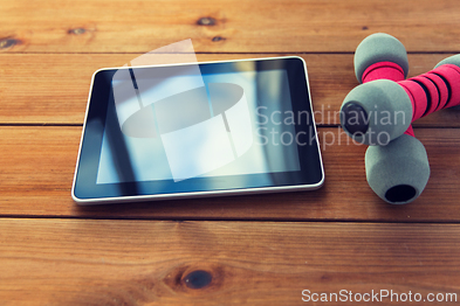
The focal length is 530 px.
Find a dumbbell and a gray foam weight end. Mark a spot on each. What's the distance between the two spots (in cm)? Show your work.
Dumbbell: at (402, 152), depth ≈ 51.8 cm
Gray foam weight end: at (380, 111), depth ≈ 48.3 cm
Difference in the image plane ≈ 4.9 cm
Depth difference = 51.8 − 48.3 = 3.5 cm
Straight-line distance = √(difference in the image plane² + depth difference²) = √(4.9² + 3.5²) = 6.0 cm
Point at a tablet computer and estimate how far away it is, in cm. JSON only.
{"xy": [197, 132], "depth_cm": 60.0}
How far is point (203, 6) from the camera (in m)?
0.759
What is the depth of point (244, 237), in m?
0.555
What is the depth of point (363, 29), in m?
0.719
